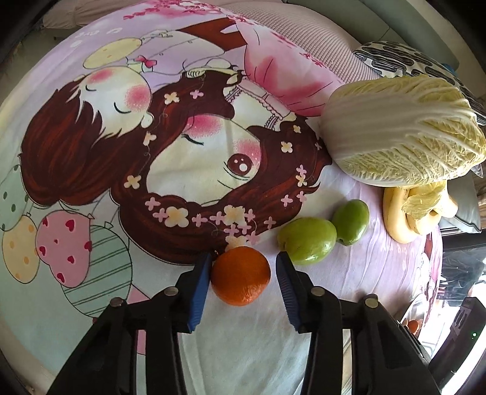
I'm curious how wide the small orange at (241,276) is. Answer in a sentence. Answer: I'd put it at 3.5 centimetres.
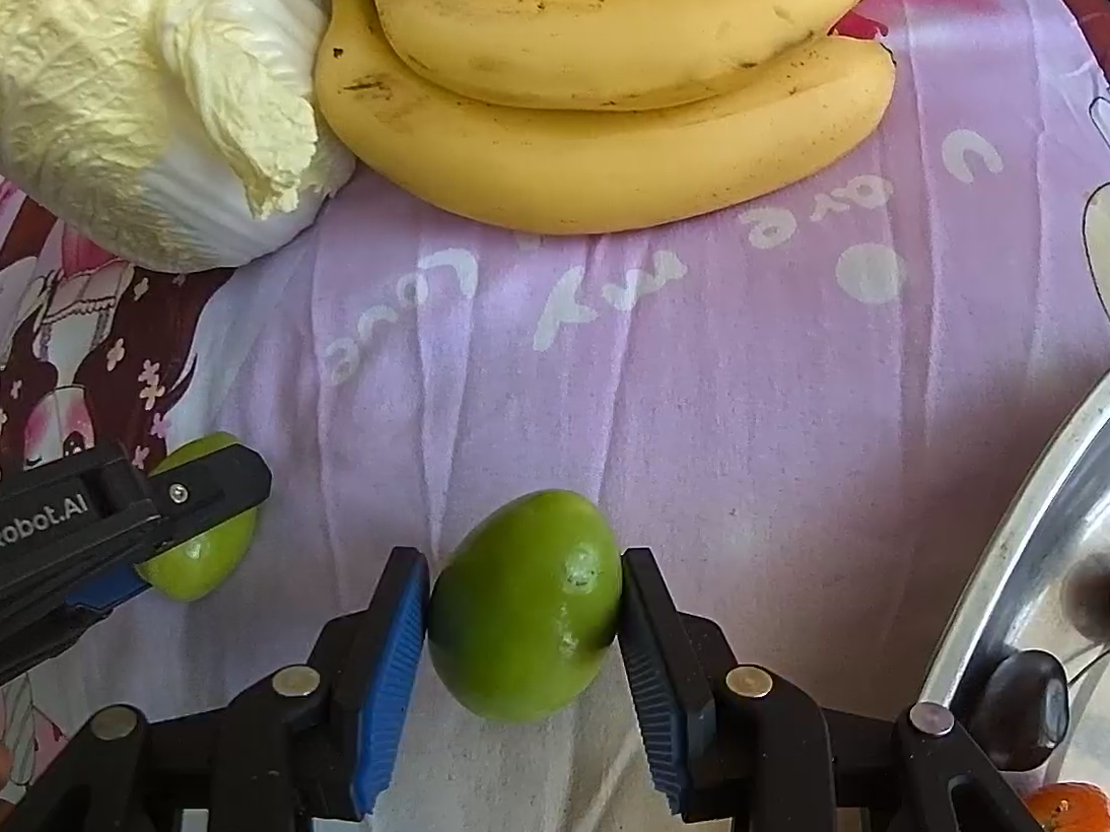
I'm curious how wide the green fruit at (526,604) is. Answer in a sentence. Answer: I'd put it at 3.5 centimetres.
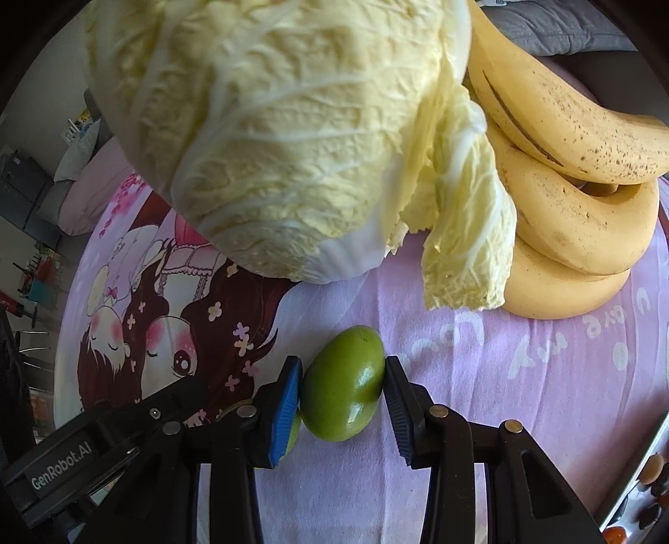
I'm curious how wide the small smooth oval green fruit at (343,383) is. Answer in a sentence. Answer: I'd put it at 3.3 centimetres.
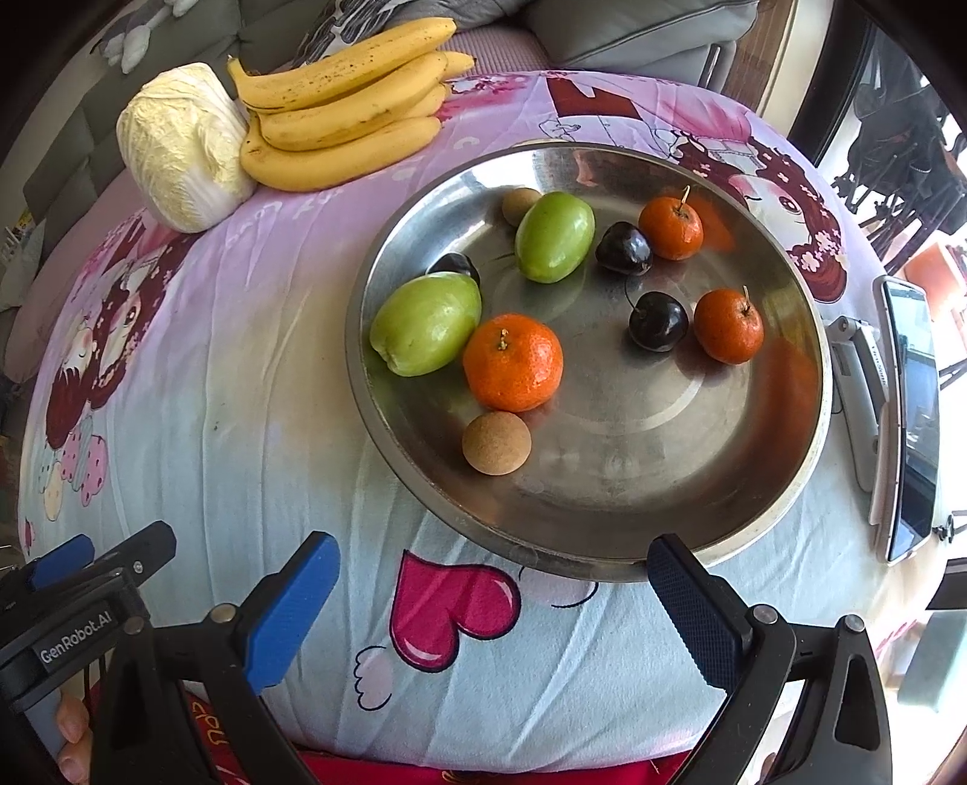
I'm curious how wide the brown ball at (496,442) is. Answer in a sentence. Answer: I'd put it at 2.8 centimetres.
